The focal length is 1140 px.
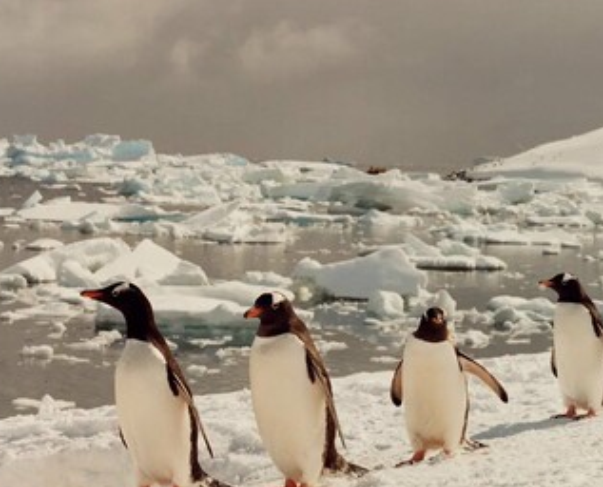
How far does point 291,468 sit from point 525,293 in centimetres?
1668

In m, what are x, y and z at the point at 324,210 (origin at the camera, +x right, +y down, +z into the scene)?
(0.87, -1.25, 43.30)

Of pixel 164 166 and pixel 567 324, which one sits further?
pixel 164 166

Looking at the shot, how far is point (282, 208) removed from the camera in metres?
42.4

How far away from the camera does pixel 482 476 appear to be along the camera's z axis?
513cm

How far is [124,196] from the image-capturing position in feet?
172

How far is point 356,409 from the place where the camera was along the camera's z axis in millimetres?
8191

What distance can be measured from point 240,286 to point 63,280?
429cm

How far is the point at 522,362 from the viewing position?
34.5ft

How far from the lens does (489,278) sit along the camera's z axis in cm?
2368

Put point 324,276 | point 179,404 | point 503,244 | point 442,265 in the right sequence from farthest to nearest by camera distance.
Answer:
point 503,244 → point 442,265 → point 324,276 → point 179,404

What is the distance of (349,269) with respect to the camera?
66.7ft

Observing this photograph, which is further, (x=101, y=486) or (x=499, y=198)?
(x=499, y=198)

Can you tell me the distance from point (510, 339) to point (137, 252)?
769 centimetres

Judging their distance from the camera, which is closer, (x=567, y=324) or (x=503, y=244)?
(x=567, y=324)

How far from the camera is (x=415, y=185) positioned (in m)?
42.8

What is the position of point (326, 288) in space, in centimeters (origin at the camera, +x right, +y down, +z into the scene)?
(44, 80, 2050)

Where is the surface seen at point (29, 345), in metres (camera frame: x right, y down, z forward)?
(-3.43, 1.29, 14.48)

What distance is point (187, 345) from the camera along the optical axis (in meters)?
15.1

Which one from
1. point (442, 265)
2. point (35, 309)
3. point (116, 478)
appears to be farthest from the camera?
point (442, 265)

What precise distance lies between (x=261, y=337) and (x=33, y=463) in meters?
2.50

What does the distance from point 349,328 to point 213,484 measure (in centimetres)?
1117

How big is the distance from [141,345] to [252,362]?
540 millimetres
